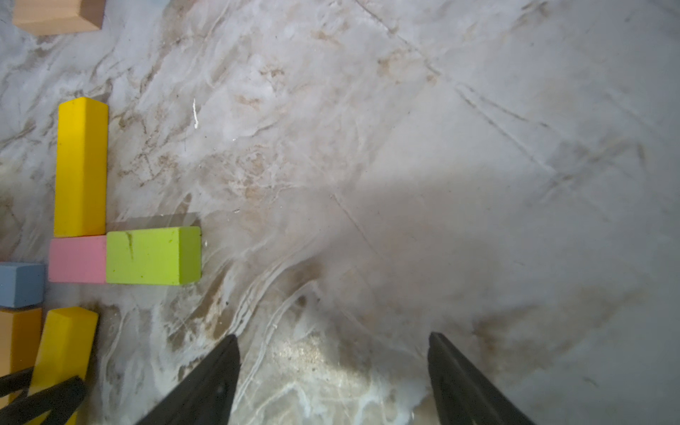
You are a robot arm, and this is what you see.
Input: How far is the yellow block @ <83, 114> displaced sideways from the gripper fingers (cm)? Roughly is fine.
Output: 17 to the left
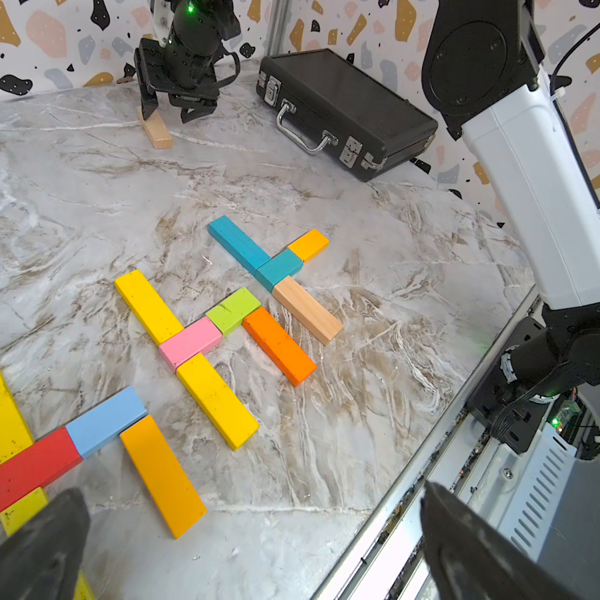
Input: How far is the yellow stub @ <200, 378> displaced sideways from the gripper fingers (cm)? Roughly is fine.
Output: 5 to the left
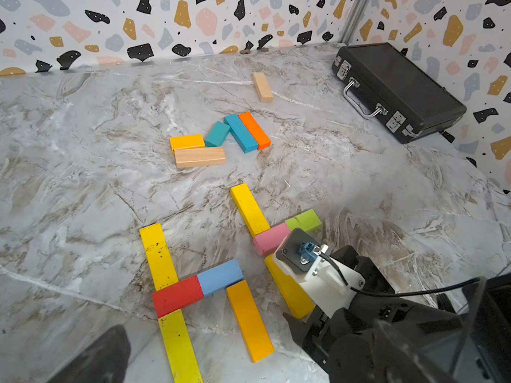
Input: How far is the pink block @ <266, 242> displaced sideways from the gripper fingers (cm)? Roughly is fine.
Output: 3 to the right
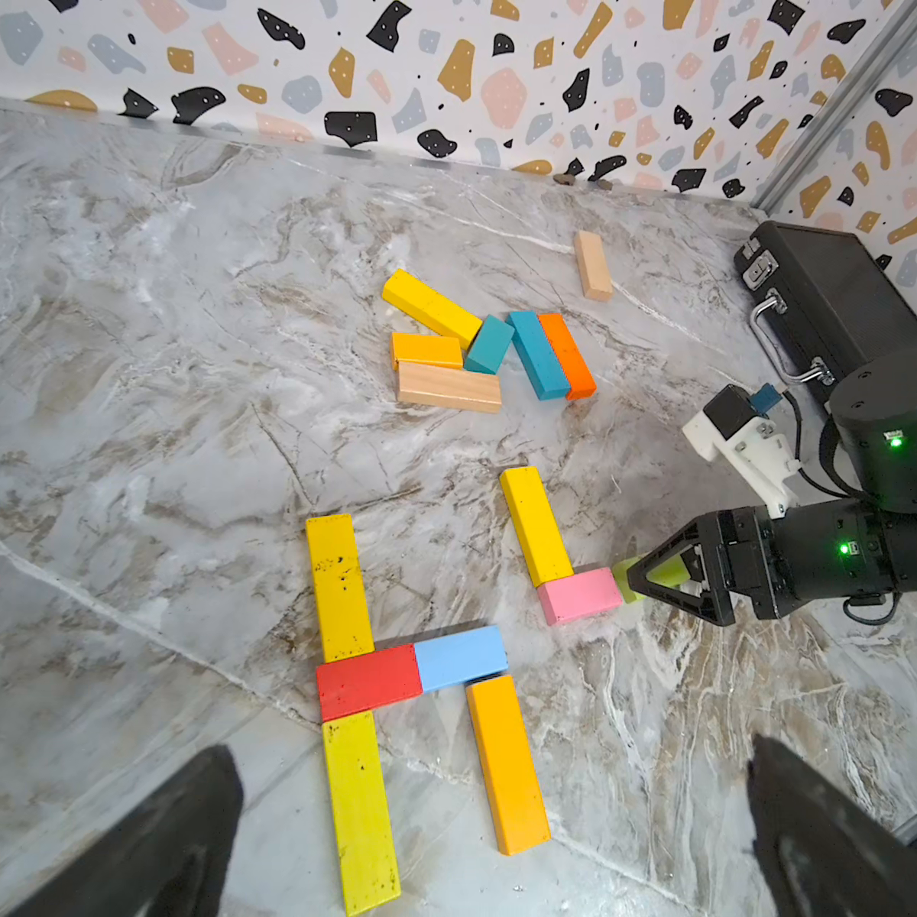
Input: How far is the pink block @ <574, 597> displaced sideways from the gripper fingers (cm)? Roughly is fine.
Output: 6 to the right
